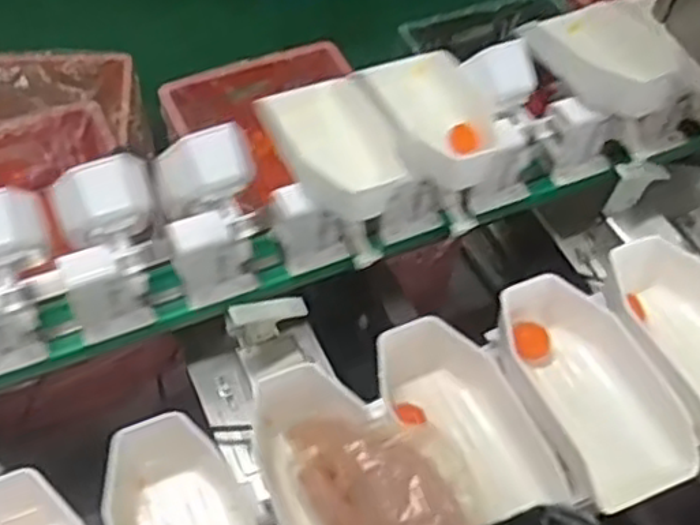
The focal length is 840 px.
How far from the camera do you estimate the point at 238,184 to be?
0.748 meters

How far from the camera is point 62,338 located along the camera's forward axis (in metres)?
0.742

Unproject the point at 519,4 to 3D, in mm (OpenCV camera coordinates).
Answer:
(290, -444, 1483)

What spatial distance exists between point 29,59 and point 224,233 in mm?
1126

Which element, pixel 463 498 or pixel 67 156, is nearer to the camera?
pixel 463 498

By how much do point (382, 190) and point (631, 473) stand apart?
0.299 m

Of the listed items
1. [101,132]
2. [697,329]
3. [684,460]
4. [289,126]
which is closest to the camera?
[684,460]

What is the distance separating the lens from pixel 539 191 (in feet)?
3.015

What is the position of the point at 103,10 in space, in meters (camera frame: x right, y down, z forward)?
(-0.658, -0.672, 2.203)

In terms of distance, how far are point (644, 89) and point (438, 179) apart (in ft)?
0.699

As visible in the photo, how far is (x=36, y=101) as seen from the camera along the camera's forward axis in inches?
65.69

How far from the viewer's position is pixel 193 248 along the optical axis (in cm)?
74.0

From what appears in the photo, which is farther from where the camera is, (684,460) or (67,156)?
(67,156)

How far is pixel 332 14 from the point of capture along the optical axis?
230.8 centimetres

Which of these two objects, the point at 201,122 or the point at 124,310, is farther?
the point at 201,122

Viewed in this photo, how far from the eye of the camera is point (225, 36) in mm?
2211

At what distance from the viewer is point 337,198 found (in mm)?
732

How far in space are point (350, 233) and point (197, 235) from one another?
14.3 centimetres

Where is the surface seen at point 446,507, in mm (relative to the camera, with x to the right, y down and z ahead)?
(51, 130, 443)

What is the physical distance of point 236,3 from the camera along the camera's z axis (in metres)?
2.189

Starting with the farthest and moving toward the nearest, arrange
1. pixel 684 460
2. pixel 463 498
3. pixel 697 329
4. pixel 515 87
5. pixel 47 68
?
pixel 47 68 → pixel 515 87 → pixel 697 329 → pixel 684 460 → pixel 463 498

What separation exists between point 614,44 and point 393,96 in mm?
285
